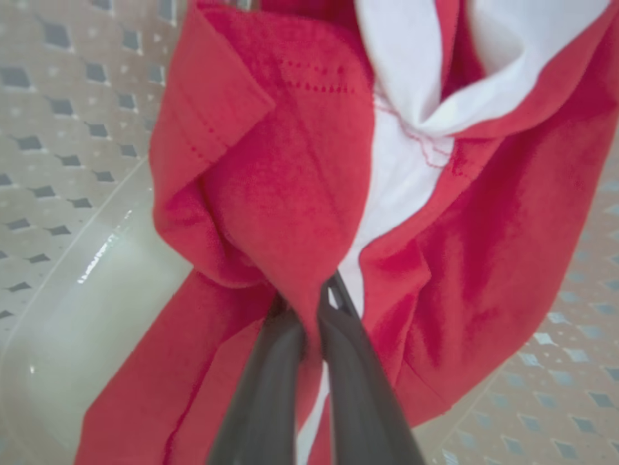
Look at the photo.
(1) Find the distance between the surface at x=69, y=367 and the camera. Round it.
Solution: 14 centimeters
(2) Please tell me the depth of the surface at x=129, y=300 as seen from the camera. Round it.
Solution: 14 centimeters
(3) the depth at the surface at x=101, y=351? Round it.
Solution: 14 centimeters
